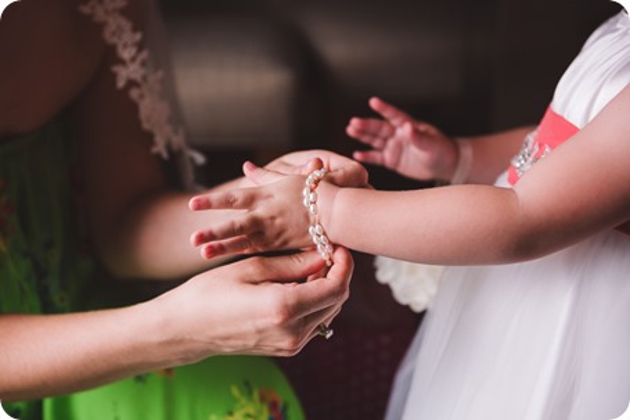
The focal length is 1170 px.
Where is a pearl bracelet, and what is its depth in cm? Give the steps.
Pixel: (315, 216)
Opposite edges: (310, 173), (327, 265)
Apparent span = √((327 − 310)² + (265 − 173)²) = 94 px
Real span ≈ 5.2 cm
Distance from the camera = focal length × real span ÷ apparent span = 1170 × 5.2 ÷ 94 = 64.7 cm
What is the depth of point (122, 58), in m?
0.829
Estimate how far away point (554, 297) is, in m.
0.680
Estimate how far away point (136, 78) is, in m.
0.832
